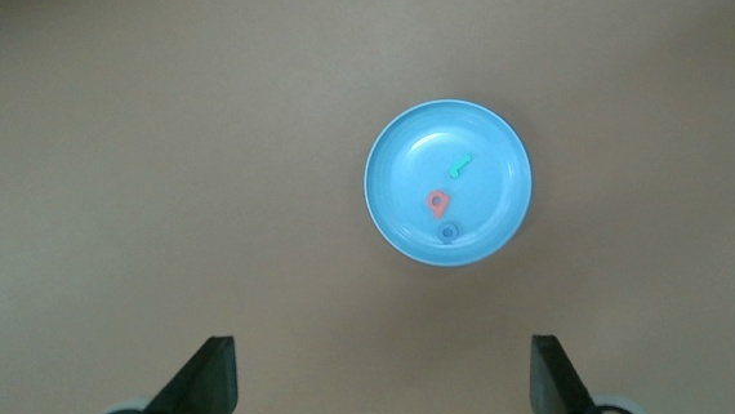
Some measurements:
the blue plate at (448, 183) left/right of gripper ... Right
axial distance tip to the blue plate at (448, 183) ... 44 cm
